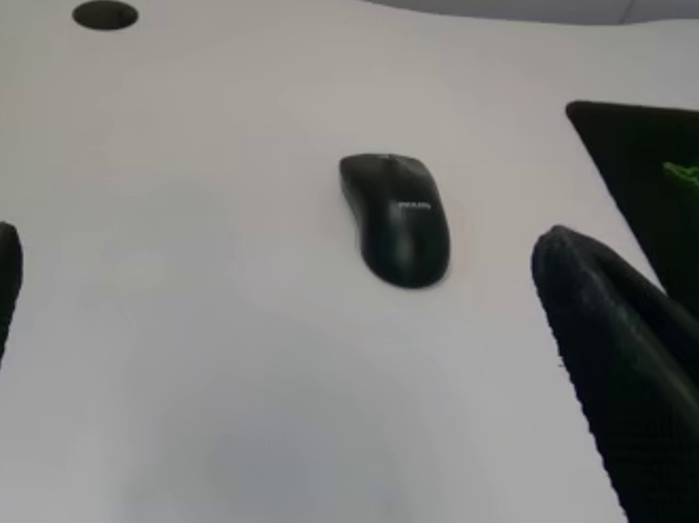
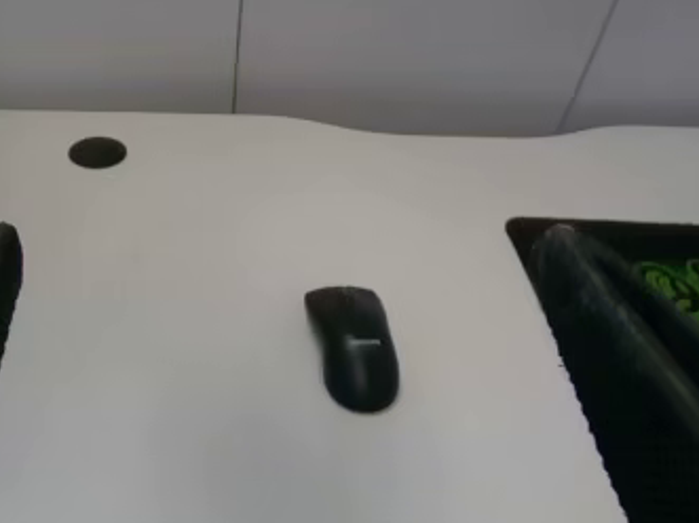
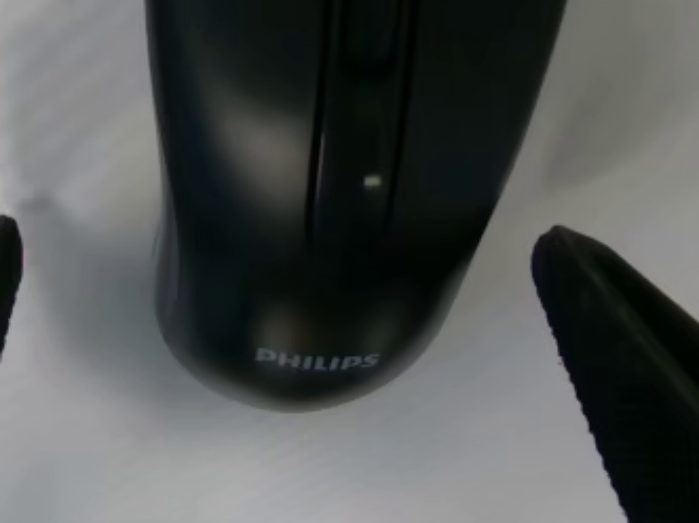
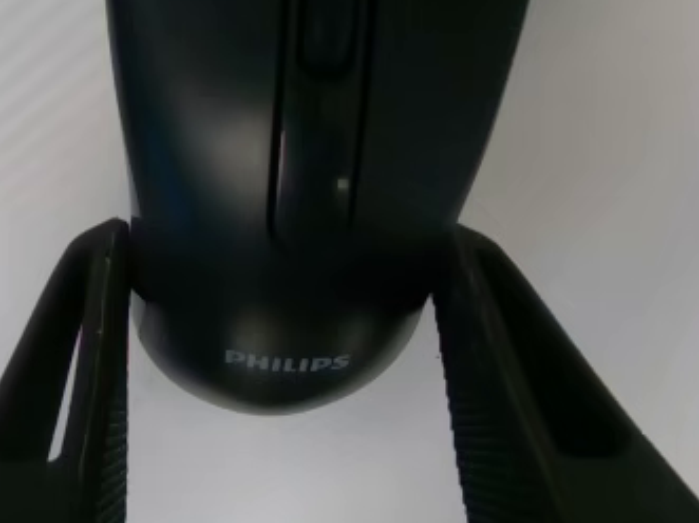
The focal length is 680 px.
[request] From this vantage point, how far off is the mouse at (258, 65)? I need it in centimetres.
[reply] 8.8 cm
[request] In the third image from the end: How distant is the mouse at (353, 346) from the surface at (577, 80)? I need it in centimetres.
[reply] 52.3 cm
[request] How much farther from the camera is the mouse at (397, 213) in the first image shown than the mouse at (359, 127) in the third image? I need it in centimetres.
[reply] 32.8 cm
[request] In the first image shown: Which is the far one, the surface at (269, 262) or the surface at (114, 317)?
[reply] The surface at (269, 262)
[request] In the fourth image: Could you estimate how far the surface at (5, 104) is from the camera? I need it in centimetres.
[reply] 13.9 cm
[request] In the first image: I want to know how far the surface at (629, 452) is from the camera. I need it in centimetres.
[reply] 10.0 cm
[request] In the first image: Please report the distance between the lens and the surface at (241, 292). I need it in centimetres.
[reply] 39.3 cm
